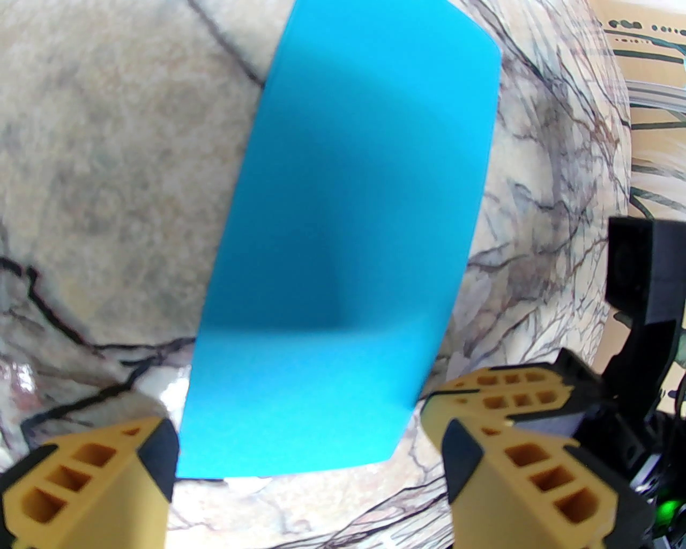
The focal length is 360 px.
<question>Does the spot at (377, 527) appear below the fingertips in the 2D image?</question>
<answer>Yes</answer>
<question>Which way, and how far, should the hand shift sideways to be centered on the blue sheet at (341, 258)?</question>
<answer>0.016 m right</answer>
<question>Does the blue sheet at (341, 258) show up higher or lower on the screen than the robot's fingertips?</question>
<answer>Higher</answer>
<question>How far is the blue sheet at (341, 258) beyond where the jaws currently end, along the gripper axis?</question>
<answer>Roughly 0.035 m</answer>
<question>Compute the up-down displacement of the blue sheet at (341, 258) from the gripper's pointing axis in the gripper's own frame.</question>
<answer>0.035 m up</answer>
